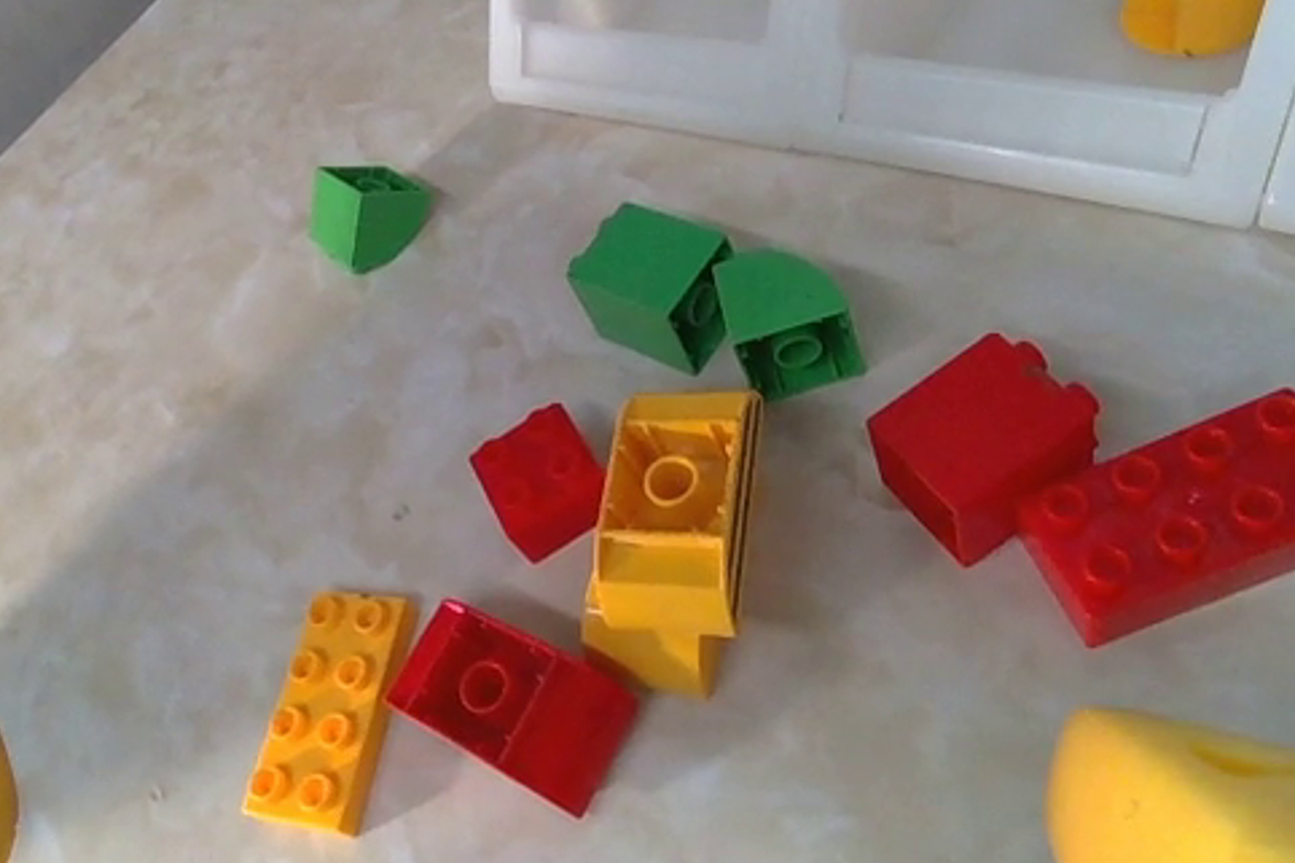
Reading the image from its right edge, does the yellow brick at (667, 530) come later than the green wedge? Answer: no
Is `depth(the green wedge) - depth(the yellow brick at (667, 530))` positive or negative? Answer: positive
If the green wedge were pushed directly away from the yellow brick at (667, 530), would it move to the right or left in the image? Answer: left
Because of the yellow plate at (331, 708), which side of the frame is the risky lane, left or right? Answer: left
